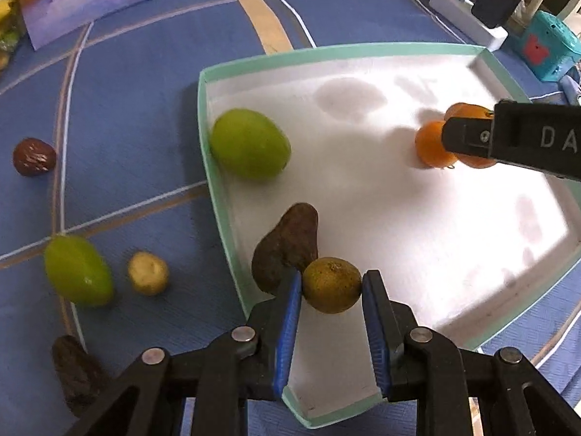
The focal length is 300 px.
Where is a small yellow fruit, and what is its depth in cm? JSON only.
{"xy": [148, 272], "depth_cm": 13.4}
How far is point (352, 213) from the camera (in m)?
0.19
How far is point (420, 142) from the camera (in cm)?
19.8
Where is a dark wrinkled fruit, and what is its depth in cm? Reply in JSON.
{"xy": [286, 250], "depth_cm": 14.1}
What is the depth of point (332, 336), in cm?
15.4
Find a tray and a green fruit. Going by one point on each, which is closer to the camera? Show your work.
Tray: at (468, 245), depth ≈ 18.9 cm
Green fruit: at (248, 144), depth ≈ 15.9 cm
Compare the depths: 15.9 < 18.9
Closer to the camera: green fruit
